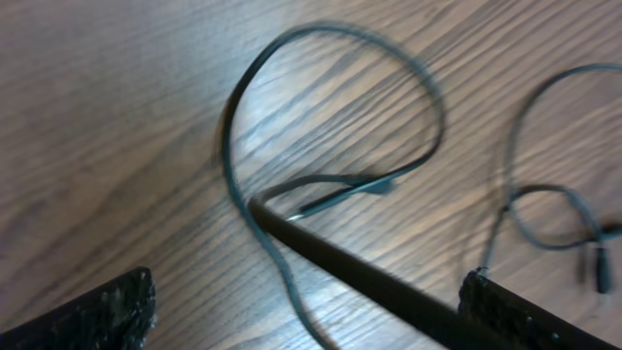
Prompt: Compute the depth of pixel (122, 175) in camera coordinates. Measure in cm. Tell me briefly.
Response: Pixel (122, 175) lies at roughly 16.1 cm from the camera.

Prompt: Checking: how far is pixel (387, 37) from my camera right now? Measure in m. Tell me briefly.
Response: From the viewpoint of this photo, pixel (387, 37) is 0.191 m away.

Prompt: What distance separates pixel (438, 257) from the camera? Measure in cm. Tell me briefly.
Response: Pixel (438, 257) has a depth from the camera of 22.5 cm.

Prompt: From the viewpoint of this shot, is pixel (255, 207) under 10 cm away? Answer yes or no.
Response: No

